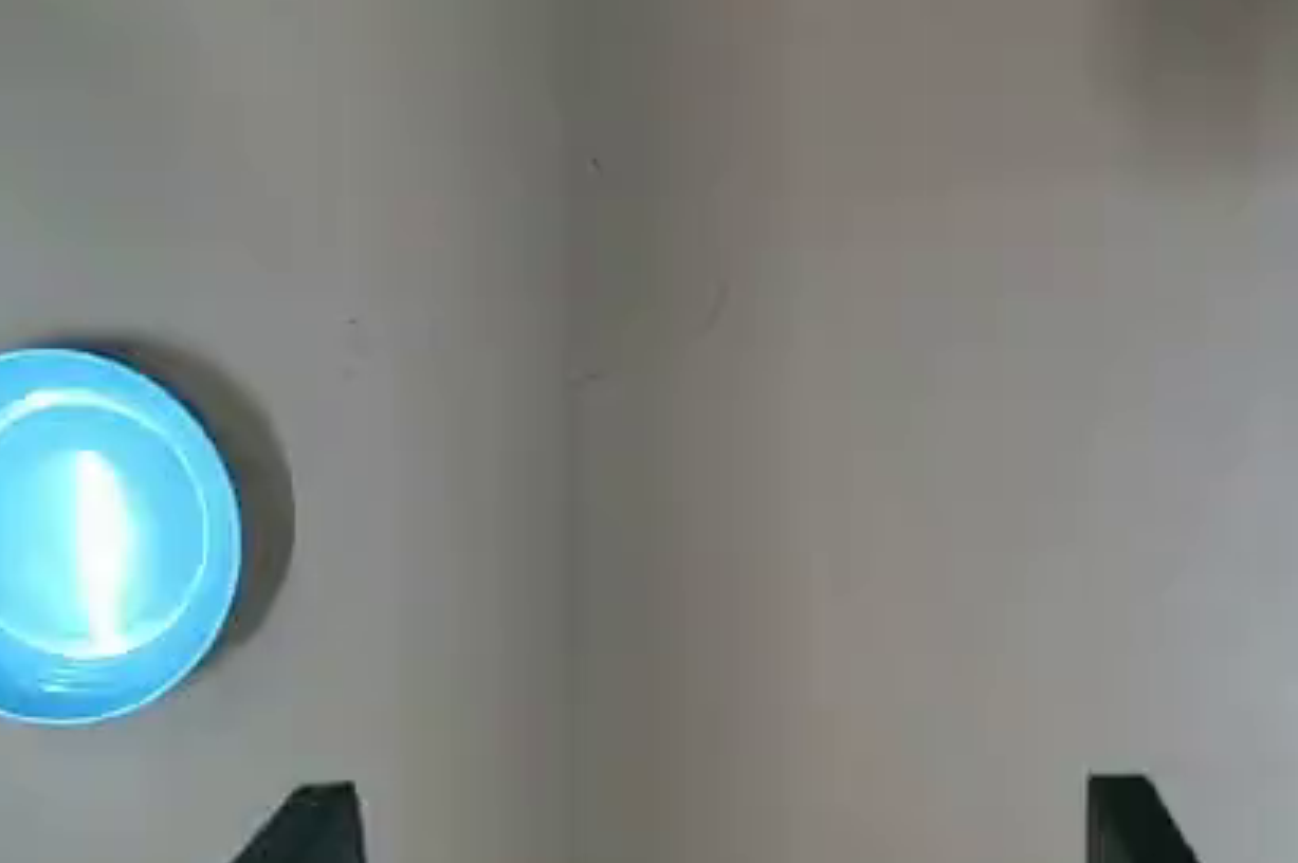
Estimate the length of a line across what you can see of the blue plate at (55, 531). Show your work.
True size ≈ 19.9 cm
Edges: (53, 350), (53, 721)
Size in pixels = 721 - 350 = 371 px
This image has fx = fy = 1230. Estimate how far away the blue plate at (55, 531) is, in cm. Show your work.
Distance from the camera = focal length × true size / size in pixels = 1230 × 19.9 / 371 = 66.0 cm
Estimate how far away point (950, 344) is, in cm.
64.5
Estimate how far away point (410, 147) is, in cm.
64.4
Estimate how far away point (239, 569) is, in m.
0.660
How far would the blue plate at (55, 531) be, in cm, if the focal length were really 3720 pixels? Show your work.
Distance from the camera = focal length × true size / size in pixels = 3720 × 19.9 / 371 = 199.5 cm
